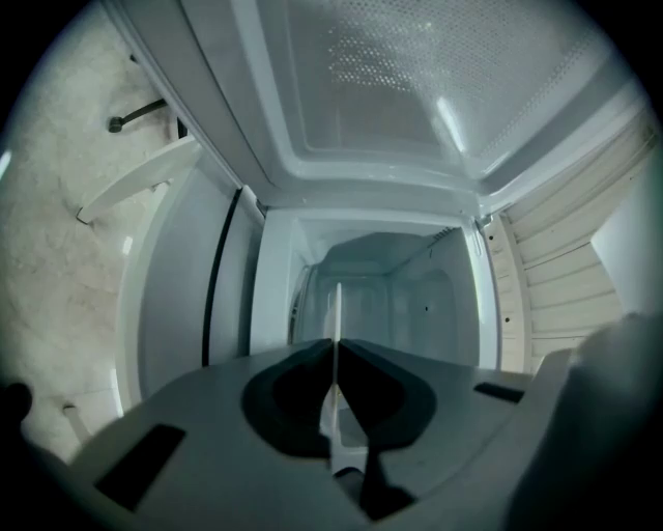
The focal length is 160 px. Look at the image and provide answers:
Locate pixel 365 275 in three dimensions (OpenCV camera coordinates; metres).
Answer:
(0.071, 0.033, 0.348)

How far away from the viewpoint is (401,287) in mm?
299

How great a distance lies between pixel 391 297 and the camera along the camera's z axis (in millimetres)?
330

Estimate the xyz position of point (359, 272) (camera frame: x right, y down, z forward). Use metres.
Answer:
(0.057, 0.025, 0.337)

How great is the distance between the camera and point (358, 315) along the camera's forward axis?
338 mm

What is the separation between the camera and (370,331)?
12.93 inches

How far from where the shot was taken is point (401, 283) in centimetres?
29.6

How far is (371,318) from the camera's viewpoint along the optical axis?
0.335m

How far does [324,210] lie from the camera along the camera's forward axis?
0.488ft

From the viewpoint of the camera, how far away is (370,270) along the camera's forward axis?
0.328 meters

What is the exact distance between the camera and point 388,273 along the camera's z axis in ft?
1.077

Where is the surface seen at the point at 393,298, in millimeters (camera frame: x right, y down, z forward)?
(130, 82, 325)
